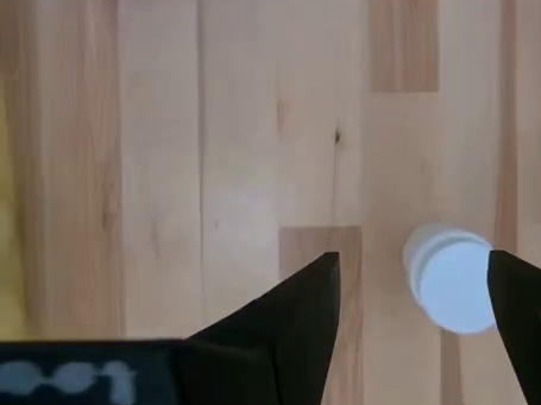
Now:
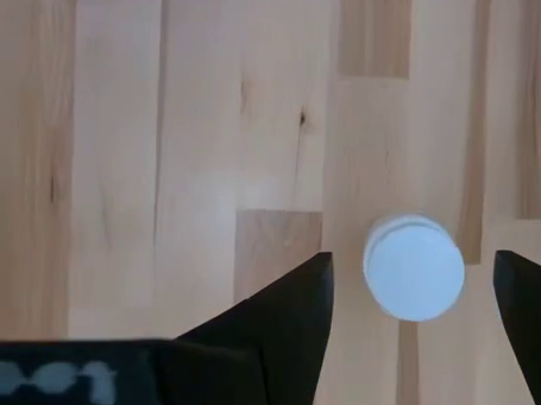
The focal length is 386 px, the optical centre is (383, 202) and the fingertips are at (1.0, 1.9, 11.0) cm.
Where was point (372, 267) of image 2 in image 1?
[421, 283]
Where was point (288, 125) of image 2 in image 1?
[323, 143]
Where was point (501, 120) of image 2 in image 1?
[531, 127]
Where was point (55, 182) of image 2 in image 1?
[106, 211]
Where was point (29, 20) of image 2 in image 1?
[77, 60]
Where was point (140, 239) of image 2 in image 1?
[189, 257]
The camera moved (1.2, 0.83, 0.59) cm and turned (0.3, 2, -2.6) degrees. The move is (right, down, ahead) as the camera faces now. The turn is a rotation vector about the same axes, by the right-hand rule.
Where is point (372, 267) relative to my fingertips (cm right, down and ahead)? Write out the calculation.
Match in image 1: (421, 283)
Lens distortion: small
Corrected for the turn = (421, 283) rotated by (-0.3, -2, 2.6) degrees = (404, 286)
Disparity in x = 404 - 372 = 32 px
Pixels from centre = 404 - 383 = 21 px
Depth = (focal length * move right - pixels from centre * move ahead) / disparity = (386 * 1.2 - 21 * 0.59) / 32 = (463.2 - 12.39) / 32 = 450.81 / 32 = 14.1 cm
Right of the camera = (x - centre x) * depth / focal length = (372 - 383) * 14.1 / 386 = -0.4 cm
Down from the camera = (y - centre y) * depth / focal length = (267 - 202) * 14.1 / 386 = 2.4 cm
Offset = (right, down, depth) - fingertips = (-0.4, 2.4, 14.1) - (1.0, 1.9, 11.0) = (-1.4, 0.5, 3.1) cm
Between the fingers? no
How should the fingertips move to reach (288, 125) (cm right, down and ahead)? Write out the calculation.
Match in image 1: (323, 143)
Lens distortion: small
Corrected for the turn = (323, 143) rotated by (-0.3, -2, 2.6) degrees = (312, 142)
Disparity in x = 312 - 288 = 24 px
Pixels from centre = 312 - 383 = -71 px
Depth = (focal length * move right - pixels from centre * move ahead) / disparity = (386 * 1.2 - (-71) * 0.59) / 24 = (463.2 - (-41.89)) / 24 = 505.09 / 24 = 21.0 cm
Right of the camera = (x - centre x) * depth / focal length = (288 - 383) * 21.0 / 386 = -5.2 cm
Down from the camera = (y - centre y) * depth / focal length = (125 - 202) * 21.0 / 386 = -4.2 cm
Offset = (right, down, depth) - fingertips = (-5.2, -4.2, 21.0) - (1.0, 1.9, 11.0) = (-6.2, -6.1, 10.0) cm
Between the fingers? no
